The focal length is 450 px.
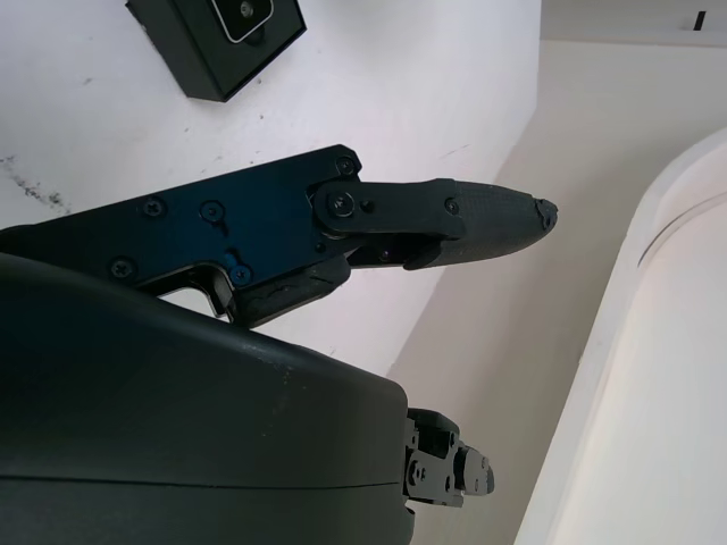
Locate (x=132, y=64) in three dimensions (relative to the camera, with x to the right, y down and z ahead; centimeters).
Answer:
(-13.4, -11.8, 24.8)

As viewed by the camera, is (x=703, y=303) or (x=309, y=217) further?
(x=703, y=303)

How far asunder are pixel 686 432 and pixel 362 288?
2.082 ft

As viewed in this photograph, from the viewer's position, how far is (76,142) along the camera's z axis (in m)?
0.237

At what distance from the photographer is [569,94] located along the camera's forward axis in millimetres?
1333

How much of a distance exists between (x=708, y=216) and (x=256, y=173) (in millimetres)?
1185

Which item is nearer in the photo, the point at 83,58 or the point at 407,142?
the point at 83,58

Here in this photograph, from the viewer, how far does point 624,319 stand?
0.755m

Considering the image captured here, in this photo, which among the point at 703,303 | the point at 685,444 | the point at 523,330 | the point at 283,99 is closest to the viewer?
the point at 283,99

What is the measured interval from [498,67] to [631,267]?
41.7 centimetres

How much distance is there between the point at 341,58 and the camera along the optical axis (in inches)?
15.38

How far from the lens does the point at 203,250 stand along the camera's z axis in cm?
7.7

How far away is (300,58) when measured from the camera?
13.85 inches

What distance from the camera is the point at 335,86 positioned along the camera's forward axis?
39.7cm

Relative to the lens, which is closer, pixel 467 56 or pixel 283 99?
pixel 283 99

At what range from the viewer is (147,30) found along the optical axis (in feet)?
0.809

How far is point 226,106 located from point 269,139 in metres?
0.048

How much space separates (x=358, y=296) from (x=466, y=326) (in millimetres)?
572

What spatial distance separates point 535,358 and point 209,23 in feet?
3.084

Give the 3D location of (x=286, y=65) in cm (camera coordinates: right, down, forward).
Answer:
(-6.6, -16.1, 34.3)

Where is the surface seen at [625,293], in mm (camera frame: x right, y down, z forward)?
(437, 34, 766)

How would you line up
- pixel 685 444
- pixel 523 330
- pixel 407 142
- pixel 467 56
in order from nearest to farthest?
pixel 407 142 → pixel 467 56 → pixel 685 444 → pixel 523 330

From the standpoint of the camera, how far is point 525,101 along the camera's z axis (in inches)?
34.15
